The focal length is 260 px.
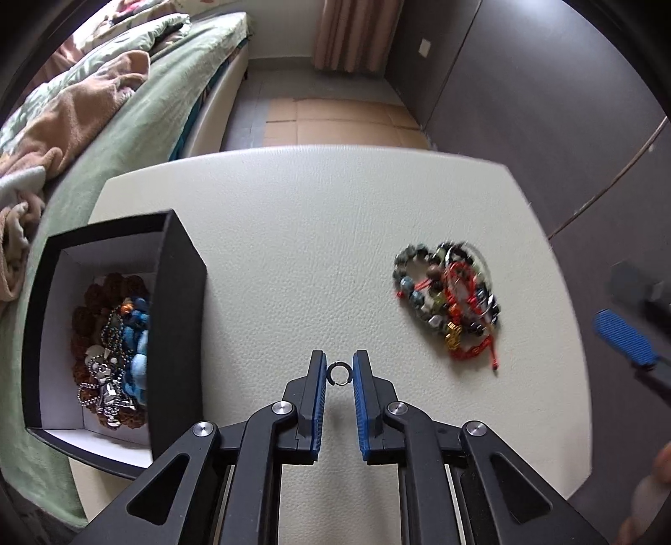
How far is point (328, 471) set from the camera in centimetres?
11.4

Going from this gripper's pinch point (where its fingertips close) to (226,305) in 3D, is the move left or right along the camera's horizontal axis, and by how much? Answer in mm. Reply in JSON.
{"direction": "left", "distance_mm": 64}

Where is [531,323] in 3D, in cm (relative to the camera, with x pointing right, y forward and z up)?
(15.5, 16.1, -2.5)

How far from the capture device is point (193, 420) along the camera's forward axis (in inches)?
4.02

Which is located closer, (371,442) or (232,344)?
(371,442)

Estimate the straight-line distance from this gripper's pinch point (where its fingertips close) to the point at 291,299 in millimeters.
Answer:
43

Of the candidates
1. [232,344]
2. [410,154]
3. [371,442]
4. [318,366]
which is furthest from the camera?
[410,154]

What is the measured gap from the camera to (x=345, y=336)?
144 millimetres

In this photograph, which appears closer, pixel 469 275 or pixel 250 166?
pixel 469 275

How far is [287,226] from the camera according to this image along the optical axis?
6.50 inches

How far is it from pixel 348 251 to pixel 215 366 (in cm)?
10.6

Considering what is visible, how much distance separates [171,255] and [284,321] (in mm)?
71

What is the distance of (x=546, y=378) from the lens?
0.474ft

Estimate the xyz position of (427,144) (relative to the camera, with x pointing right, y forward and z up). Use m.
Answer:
(0.388, 0.932, 0.631)

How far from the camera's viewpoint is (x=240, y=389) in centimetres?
12.4

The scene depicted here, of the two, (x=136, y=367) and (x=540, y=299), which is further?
(x=540, y=299)

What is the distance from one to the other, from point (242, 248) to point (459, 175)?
20.3 centimetres

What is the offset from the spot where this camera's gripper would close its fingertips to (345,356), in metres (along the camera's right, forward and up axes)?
(0.005, 0.009, -0.002)

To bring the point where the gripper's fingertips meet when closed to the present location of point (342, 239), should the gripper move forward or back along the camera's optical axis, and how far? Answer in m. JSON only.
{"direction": "forward", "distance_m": 0.036}

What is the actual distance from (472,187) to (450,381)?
177mm

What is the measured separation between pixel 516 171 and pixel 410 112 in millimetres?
763

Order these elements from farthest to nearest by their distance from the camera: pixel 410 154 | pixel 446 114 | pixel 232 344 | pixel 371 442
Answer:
pixel 446 114
pixel 410 154
pixel 232 344
pixel 371 442

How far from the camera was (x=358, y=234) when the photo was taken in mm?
170

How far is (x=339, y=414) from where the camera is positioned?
0.127 meters

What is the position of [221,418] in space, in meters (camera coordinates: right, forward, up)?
(-0.062, 0.117, -0.068)

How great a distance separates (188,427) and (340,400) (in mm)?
80

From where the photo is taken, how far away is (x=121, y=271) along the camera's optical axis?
12.4cm
